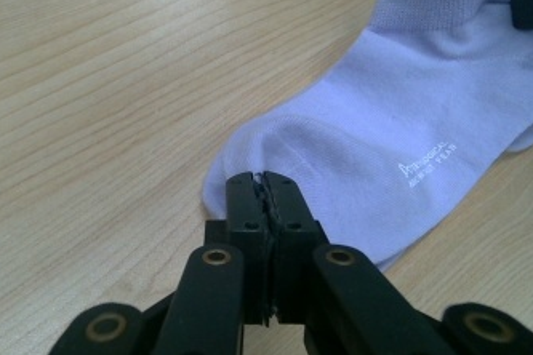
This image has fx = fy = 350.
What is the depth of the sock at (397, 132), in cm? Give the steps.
Real size ~ 8.5 cm
Endpoints: (335, 65), (459, 198)
Apparent size = sqrt((459 - 335)**2 + (198 - 65)**2) = 182 px
Depth = focal length * real size / apparent size = 350 * 8.5 / 182 = 16.3 cm
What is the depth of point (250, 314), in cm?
8.0
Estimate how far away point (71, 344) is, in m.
0.054
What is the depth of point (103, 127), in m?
0.156
